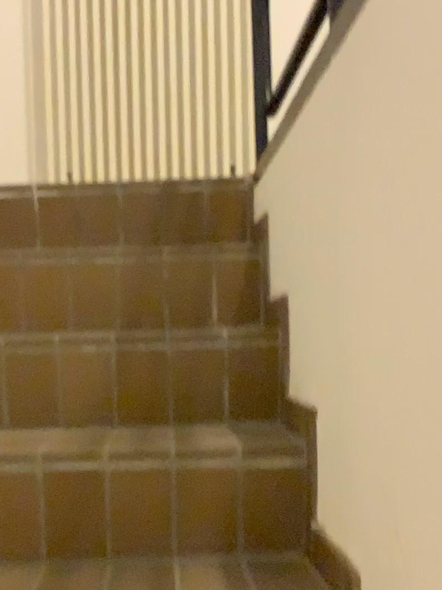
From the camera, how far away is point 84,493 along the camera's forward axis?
140cm

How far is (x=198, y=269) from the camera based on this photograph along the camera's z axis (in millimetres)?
2018

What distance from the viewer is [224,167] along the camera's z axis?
339cm

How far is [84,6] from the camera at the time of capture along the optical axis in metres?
3.40

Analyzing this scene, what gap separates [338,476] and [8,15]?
281cm

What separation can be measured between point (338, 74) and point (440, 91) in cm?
46

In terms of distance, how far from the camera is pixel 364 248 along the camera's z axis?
3.57ft

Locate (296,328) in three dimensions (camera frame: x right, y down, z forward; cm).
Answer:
(13, 6, 157)

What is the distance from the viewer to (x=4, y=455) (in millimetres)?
1422

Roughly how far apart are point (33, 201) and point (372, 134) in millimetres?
1428

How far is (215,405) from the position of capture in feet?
5.60

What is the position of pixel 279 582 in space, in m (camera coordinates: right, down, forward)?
(0.09, 0.43, 1.35)

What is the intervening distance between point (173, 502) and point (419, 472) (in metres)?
0.63

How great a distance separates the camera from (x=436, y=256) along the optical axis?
0.82 meters

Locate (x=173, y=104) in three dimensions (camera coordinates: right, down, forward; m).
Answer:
(-0.17, -0.69, 3.37)

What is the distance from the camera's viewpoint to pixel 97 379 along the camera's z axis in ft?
5.84
